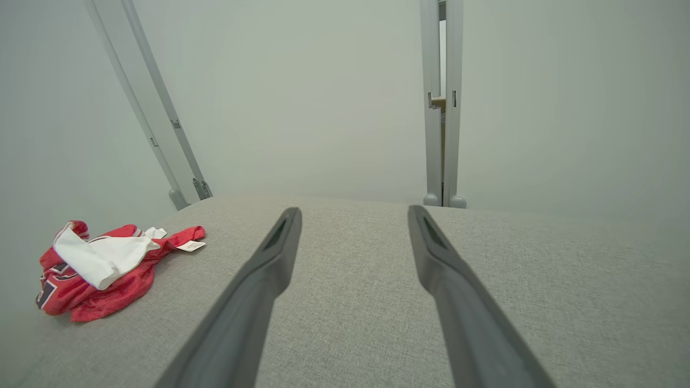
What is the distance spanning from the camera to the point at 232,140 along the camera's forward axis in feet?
3.27

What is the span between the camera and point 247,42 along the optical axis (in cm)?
77.1

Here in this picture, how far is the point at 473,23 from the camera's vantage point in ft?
1.71

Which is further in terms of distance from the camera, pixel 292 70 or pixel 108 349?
pixel 292 70

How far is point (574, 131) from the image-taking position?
0.53 meters

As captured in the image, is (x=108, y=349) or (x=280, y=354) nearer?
(x=280, y=354)

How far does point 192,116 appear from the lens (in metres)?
1.03

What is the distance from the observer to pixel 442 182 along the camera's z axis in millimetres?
717

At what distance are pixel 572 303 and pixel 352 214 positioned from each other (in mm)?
298

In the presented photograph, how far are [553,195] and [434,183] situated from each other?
0.27 m

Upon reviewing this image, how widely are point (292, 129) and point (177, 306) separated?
0.63m

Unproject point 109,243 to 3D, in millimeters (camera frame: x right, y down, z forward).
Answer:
(-334, 70, 369)

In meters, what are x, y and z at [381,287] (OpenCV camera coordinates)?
(0.041, 0.100, 0.285)

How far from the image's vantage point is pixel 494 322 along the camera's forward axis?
0.06 meters

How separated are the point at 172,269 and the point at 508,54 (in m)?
0.71

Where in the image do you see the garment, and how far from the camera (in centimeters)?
(91, 269), 32.3 centimeters

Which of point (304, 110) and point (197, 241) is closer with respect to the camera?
point (197, 241)

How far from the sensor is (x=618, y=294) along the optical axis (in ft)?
0.76
